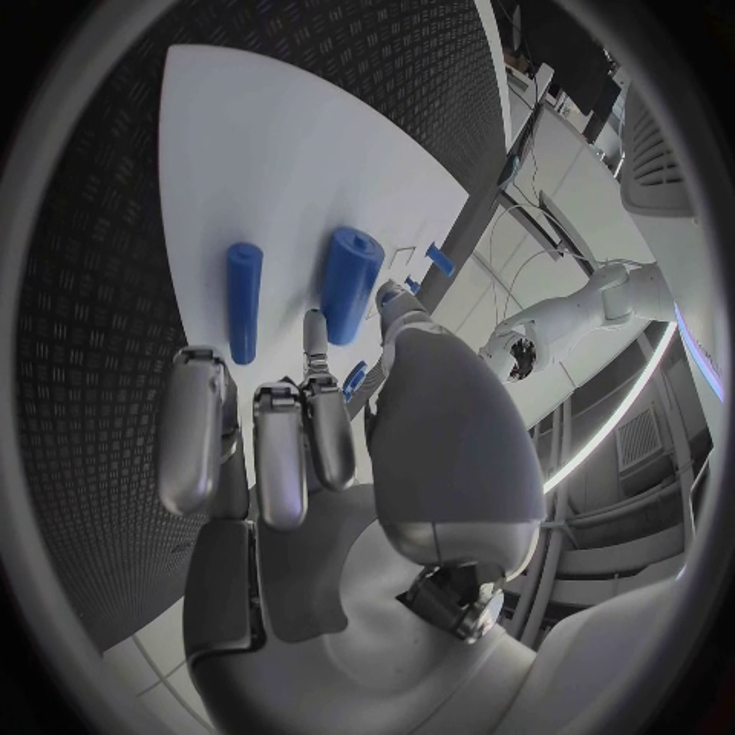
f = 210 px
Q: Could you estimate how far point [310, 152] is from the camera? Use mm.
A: 69 millimeters
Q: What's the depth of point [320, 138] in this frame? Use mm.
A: 68 millimeters
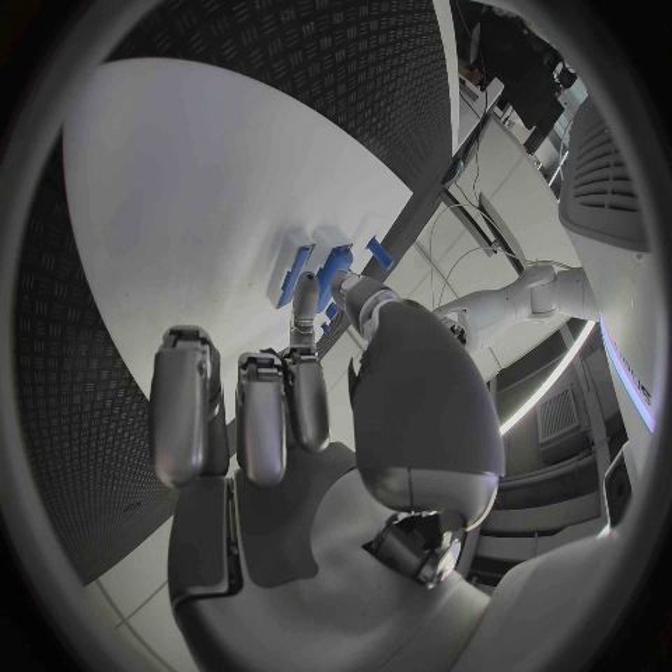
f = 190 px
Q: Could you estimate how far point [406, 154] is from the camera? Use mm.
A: 175 millimeters
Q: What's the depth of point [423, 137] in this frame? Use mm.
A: 171 millimeters
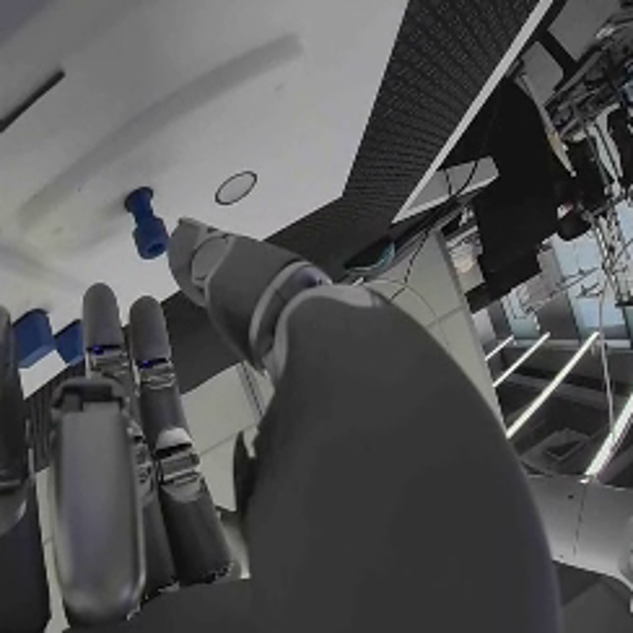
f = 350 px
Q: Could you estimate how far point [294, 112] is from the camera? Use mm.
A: 146 millimeters
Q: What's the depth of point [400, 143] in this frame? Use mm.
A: 261 millimeters
